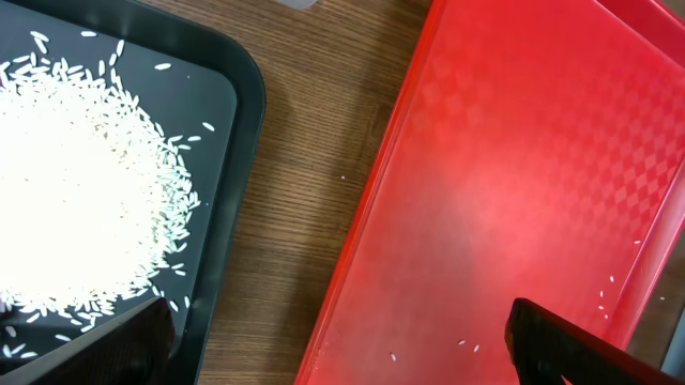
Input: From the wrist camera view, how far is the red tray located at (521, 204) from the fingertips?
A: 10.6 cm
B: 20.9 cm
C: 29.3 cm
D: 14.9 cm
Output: B: 20.9 cm
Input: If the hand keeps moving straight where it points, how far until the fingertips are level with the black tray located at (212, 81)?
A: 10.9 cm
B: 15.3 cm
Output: A: 10.9 cm
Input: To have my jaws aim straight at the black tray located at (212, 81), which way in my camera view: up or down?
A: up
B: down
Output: A: up
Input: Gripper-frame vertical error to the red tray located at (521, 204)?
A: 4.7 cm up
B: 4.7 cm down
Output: B: 4.7 cm down
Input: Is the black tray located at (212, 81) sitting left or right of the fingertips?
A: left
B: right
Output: A: left
